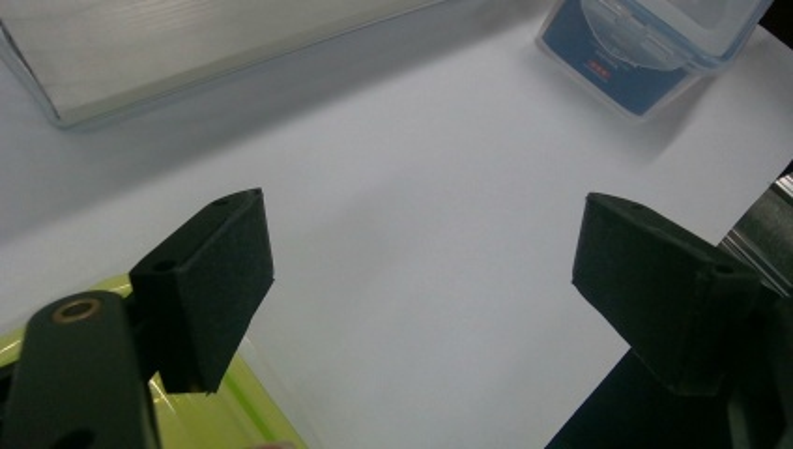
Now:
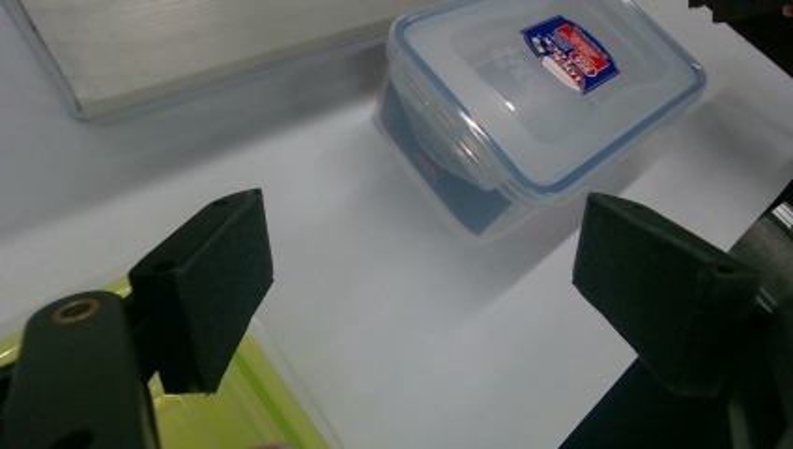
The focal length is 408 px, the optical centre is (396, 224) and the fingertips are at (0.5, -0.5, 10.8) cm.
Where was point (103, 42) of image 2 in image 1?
[80, 48]
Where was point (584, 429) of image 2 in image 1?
[578, 422]
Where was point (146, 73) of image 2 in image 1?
[126, 78]
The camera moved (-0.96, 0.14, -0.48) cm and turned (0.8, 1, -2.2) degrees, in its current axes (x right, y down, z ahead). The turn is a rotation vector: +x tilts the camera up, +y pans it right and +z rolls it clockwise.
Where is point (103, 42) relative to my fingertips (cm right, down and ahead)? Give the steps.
Same point in image 1: (80, 48)
Lens distortion: small
Without the rotation = (80, 48) rotated by (-0.8, -1, 2.2) degrees = (77, 40)
Parallax in x = 77 − 103 = -26 px
Pixels from centre = 77 − 396 = -319 px
Depth = (focal length × move right − pixels from centre × move ahead) / parallax = (408 × (-0.96) − (-319) × (-0.48)) / (-26) = (-391.68 − 153.12) / (-26) = -544.8 / (-26) = 21.0 cm
Right of the camera ≈ -15.3 cm
Down from the camera ≈ -9.5 cm
From the fingertips = (right, down, depth) − fingertips = (-15.3, -9.5, 21.0) − (0.5, -0.5, 10.8) = (-15.8, -9.0, 10.2) cm
Would closing now pinch that exact spot? no
